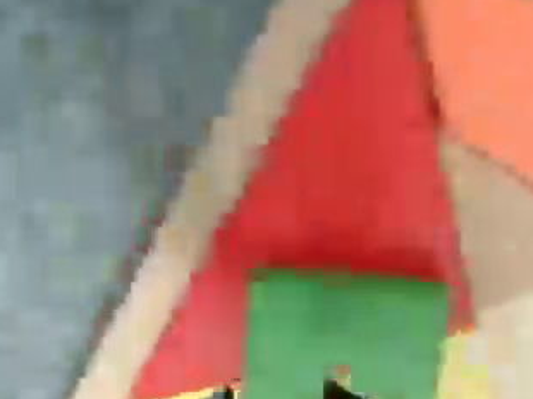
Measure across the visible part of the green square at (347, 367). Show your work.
Actual size: about 3.5 cm
Opposite edges: (244, 360), (436, 374)
Apparent size = sqrt((436 - 244)^2 + (374 - 360)^2) = 193 px
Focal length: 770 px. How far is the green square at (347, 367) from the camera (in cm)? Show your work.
Distance = focal length * actual size / apparent size = 770 * 3.5 / 193 = 14.0 cm
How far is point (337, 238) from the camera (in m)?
0.143
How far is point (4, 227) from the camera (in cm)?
15.1
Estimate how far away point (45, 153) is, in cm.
14.6
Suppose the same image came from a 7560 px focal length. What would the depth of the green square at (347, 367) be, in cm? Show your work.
Distance = focal length * actual size / apparent size = 7560 * 3.5 / 193 = 137.1 cm
